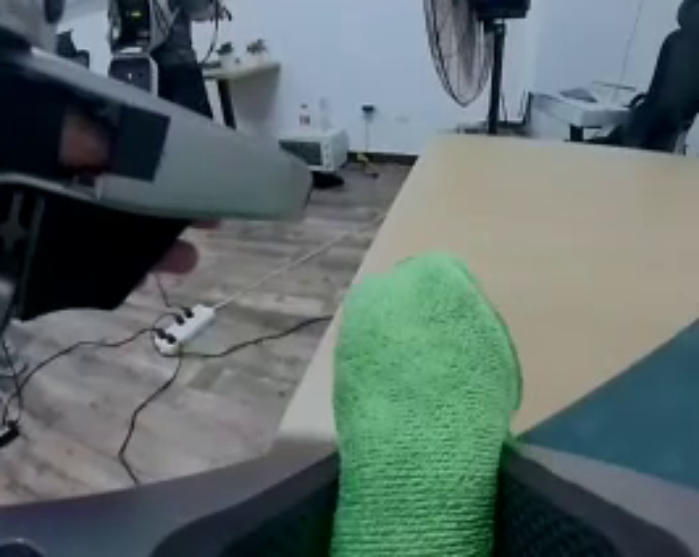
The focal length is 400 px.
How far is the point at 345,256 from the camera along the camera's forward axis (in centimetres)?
179.2

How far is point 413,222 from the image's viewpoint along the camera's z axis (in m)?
0.366

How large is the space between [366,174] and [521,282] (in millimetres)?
2450

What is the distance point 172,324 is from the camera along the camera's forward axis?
149.8 centimetres

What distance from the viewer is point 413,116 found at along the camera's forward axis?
2492 mm

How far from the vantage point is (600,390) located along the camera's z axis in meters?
0.168

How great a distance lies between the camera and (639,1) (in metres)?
1.506

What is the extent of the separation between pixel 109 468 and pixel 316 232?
52.41 inches

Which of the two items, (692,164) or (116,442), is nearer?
(692,164)

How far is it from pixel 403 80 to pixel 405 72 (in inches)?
2.17

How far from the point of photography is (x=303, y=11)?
2.351 meters

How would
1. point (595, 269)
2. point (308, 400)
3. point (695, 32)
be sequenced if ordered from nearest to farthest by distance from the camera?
point (308, 400)
point (595, 269)
point (695, 32)

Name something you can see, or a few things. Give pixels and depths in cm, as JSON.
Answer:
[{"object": "cloth", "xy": [416, 495], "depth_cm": 7.1}]

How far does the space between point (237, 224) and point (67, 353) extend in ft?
3.411

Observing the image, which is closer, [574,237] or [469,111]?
[574,237]

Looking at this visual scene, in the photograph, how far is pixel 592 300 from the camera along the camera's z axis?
0.799ft

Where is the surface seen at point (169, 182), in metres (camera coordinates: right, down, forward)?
(-0.054, -0.028, 0.116)

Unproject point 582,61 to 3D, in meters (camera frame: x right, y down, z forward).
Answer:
(1.282, -1.242, 1.829)
